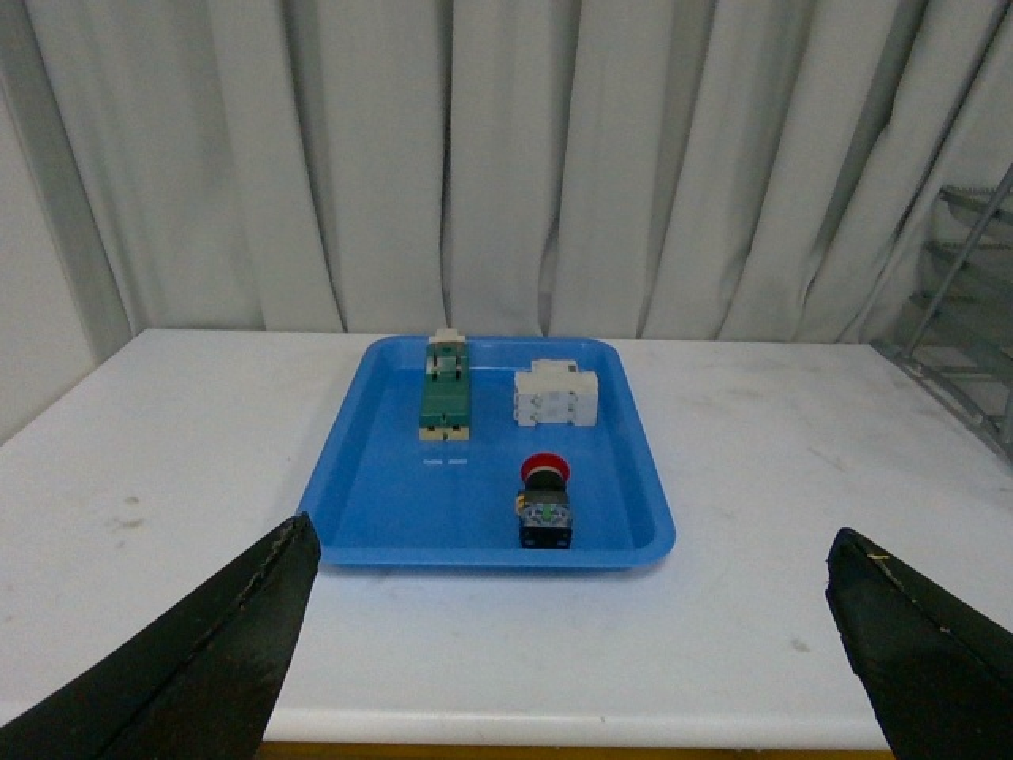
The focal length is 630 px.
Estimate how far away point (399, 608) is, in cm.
41.3
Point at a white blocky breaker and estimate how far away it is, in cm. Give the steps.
Location: (554, 396)
Edges: (515, 393), (597, 393)
Size in pixels = 597 - 515 = 82 px
Physical size ≈ 7.5 cm
Distance = focal length × physical size / size in pixels = 630 × 7.5 / 82 = 57.6 cm
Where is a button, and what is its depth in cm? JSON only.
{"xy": [542, 499], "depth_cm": 45.4}
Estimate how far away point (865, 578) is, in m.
0.090
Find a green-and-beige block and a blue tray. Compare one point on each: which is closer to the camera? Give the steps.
Green-and-beige block: pixel (448, 390), depth ≈ 58.1 cm
Blue tray: pixel (374, 505), depth ≈ 49.6 cm
Compare the depths: 49.6 < 58.1
Closer to the camera: blue tray
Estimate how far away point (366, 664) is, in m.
0.376
